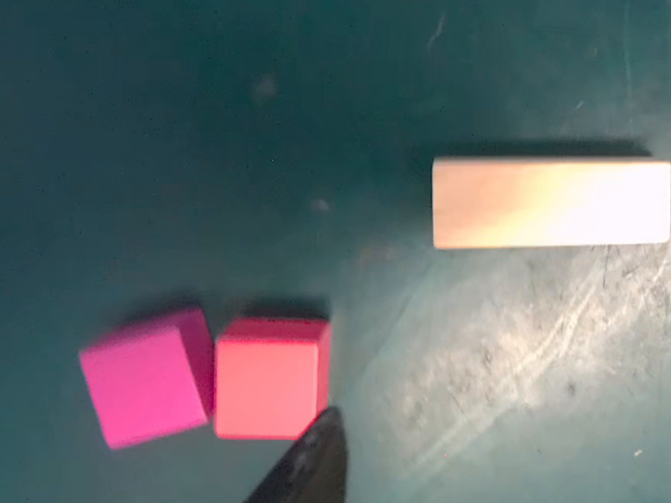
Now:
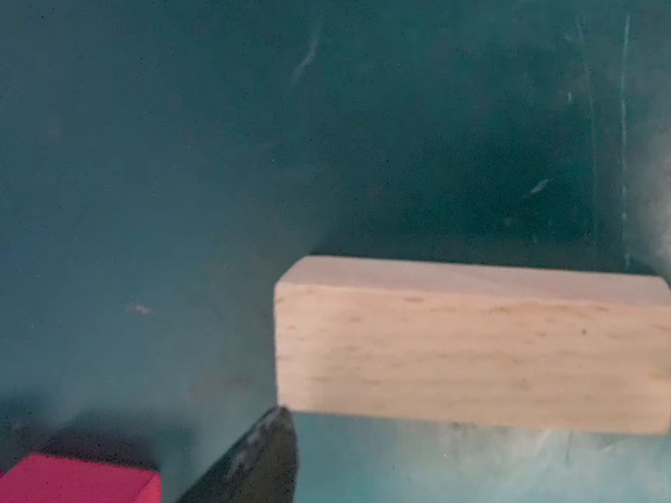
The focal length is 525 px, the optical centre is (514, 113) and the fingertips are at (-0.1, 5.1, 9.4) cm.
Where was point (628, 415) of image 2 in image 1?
[644, 233]
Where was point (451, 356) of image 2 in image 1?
[540, 202]
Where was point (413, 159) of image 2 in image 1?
[503, 93]
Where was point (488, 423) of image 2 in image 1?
[560, 245]
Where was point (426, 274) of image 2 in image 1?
[519, 159]
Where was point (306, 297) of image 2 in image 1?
[452, 172]
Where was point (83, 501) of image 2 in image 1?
[294, 330]
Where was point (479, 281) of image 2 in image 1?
[552, 160]
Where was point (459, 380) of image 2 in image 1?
[545, 217]
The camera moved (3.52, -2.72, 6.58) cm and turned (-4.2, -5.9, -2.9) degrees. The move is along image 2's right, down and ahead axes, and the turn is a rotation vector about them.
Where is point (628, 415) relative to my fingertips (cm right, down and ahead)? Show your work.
Same point in image 1: (644, 233)
Lens distortion: small
Without the rotation = (644, 233) rotated by (4.2, 5.9, 2.9) degrees = (695, 204)
Disparity in y = 204 - 415 = -211 px
Pixels from centre = 204 - 113 = 91 px
Depth = (focal length · move down - pixels from centre · move ahead) / disparity = (525 · (-2.72) - 91 · 6.58) / (-211) = (-1428 - 598.78) / (-211) = -2026.78 / (-211) = 9.6 cm
Right of the camera ≈ 2.1 cm
Down from the camera ≈ 5.1 cm
Offset = (right, down, depth) - fingertips = (2.1, 5.1, 9.6) - (-0.1, 5.1, 9.4) = (2.2, 0.0, 0.2) cm
Between the fingers? maybe
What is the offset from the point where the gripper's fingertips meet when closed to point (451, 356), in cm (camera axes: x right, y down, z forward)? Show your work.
Same point in image 1: (540, 202)
Lens distortion: small
Without the rotation = (540, 202) rotated by (4.2, 5.9, 2.9) degrees = (591, 166)
Disparity in y = 166 - 356 = -190 px
Pixels from centre = 166 - 113 = 53 px
Depth = (focal length · move down - pixels from centre · move ahead) / disparity = (525 · (-2.72) - 53 · 6.58) / (-190) = (-1428 - 348.74) / (-190) = -1776.74 / (-190) = 9.4 cm
Right of the camera ≈ -1.1 cm
Down from the camera ≈ 4.0 cm
Offset = (right, down, depth) - fingertips = (-1.1, 4.0, 9.4) - (-0.1, 5.1, 9.4) = (-1.0, -1.1, 0.0) cm
Between the fingers? yes
